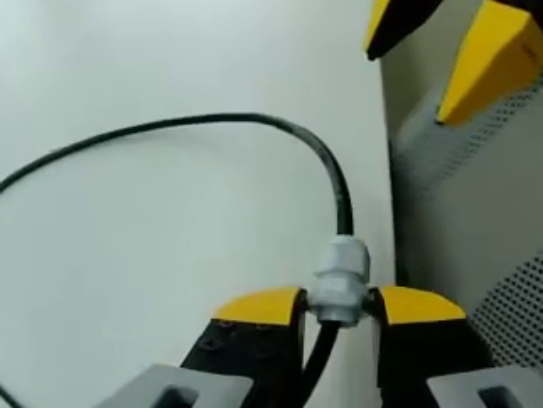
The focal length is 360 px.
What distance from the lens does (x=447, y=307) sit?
86 mm

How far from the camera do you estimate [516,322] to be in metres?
0.127

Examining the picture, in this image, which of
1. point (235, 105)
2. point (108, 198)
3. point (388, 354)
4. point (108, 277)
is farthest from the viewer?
point (235, 105)

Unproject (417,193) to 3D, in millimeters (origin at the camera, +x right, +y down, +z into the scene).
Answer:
(90, -5, 209)

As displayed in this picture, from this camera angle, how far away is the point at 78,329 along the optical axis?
0.189 metres

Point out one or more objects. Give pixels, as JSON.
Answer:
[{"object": "small white cable gland", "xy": [339, 282]}]

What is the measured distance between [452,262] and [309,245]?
81 mm

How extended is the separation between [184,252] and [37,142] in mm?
183

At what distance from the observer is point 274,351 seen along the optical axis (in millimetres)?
80

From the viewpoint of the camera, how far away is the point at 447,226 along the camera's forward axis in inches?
7.11

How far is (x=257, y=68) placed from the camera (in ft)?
0.928

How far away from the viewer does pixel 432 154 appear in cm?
19.5

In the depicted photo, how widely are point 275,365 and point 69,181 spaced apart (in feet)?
0.764

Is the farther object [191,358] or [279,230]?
[279,230]

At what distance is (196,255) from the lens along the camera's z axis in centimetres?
20.8

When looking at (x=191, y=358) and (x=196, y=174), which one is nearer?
(x=191, y=358)

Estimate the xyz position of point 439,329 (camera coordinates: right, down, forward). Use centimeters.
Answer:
(3.9, 3.3, 7.8)

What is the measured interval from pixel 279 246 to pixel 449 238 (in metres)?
0.096
